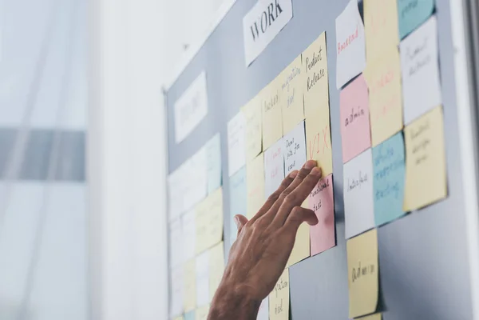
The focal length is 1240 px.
The distance between the lens and the pink sticky note near column 354, row 118 is 112.1 cm.
Measured point to point, the pink sticky note near column 354, row 118 and the blue sticky note near column 389, row 179 are 8.4 cm apart.
From the lens, the blue sticky note near column 389, row 179 is about 106.1 cm away.
